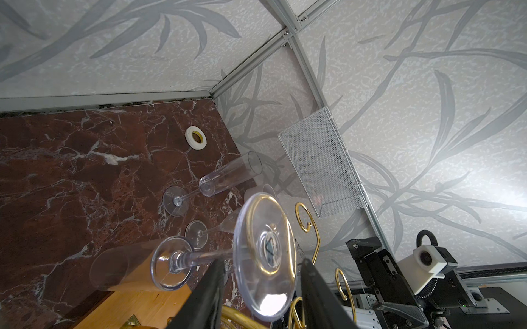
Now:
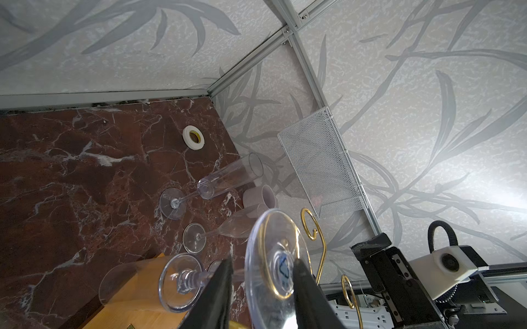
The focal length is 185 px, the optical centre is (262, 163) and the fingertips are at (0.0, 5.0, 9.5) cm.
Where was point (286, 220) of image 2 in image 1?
[273, 204]
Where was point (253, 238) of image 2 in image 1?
[241, 220]
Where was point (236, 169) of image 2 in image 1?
[237, 168]
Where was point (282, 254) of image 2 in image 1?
[268, 234]
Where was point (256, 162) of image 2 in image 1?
[255, 161]
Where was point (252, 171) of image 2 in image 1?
[251, 169]
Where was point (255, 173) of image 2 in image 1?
[255, 171]
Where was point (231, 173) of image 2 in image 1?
[232, 171]
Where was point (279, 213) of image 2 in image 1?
[267, 199]
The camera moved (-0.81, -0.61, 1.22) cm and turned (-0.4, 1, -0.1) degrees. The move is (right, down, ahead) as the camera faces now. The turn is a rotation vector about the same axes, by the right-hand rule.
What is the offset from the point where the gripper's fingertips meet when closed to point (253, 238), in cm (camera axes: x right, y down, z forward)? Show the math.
In image 1: (241, 220)
Lens distortion: small
With the camera's turn undone = (241, 220) rotated by (0.4, -1, 0.1) degrees = (238, 219)
Parallax in y = 219 − 238 = -19 px
Pixels from centre = 219 − 163 = 56 px
Depth = (focal length × move down − pixels from centre × move ahead) / parallax = (185 × (-0.61) − 56 × 1.22) / (-19) = (-112.85 − 68.32) / (-19) = -181.17 / (-19) = 9.5 cm
Right of the camera ≈ -0.5 cm
Down from the camera ≈ 3.6 cm
Offset = (right, down, depth) − fingertips = (-0.5, 3.6, 9.5) − (0.0, 5.0, 9.5) = (-0.5, -1.4, 0.0) cm
Would closing now pinch that exact spot? maybe
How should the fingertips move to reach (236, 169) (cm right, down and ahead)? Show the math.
In image 1: (237, 168)
Lens distortion: small
With the camera's turn undone = (237, 168) rotated by (0.4, -1, 0.1) degrees = (234, 167)
Parallax in x = 234 − 236 = -2 px, too small to triangulate
Estimated depth ≈ 33.8 cm
Right of the camera = (x − centre x) × depth / focal length = (236 − 262) × 33.8 / 185 = -4.8 cm
Down from the camera = (y − centre y) × depth / focal length = (169 − 163) × 33.8 / 185 = 1.1 cm
Offset = (right, down, depth) − fingertips = (-4.8, 1.1, 33.8) − (0.0, 5.0, 9.5) = (-4.8, -3.9, 24.3) cm
Would closing now pinch that exact spot? no
